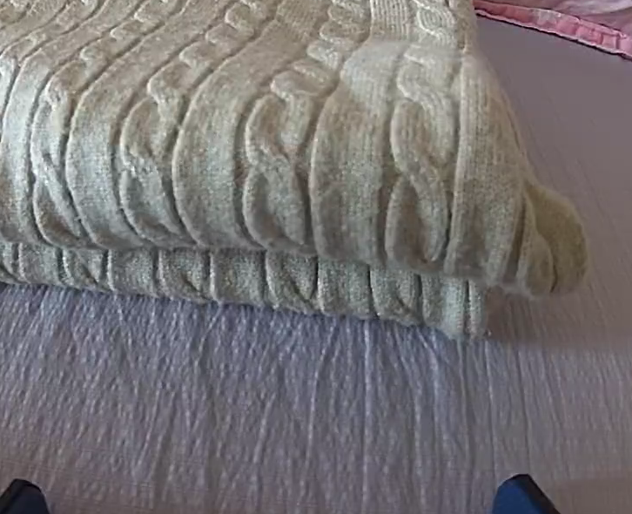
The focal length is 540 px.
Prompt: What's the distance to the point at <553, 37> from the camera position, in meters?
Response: 0.314 meters

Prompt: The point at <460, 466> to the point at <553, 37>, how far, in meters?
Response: 0.310 meters

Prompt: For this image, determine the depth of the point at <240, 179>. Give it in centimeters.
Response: 10.7 centimeters

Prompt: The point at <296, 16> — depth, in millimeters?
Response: 157 millimeters

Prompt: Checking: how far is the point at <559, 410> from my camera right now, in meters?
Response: 0.122 meters

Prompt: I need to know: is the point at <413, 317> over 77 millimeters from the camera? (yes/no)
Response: yes

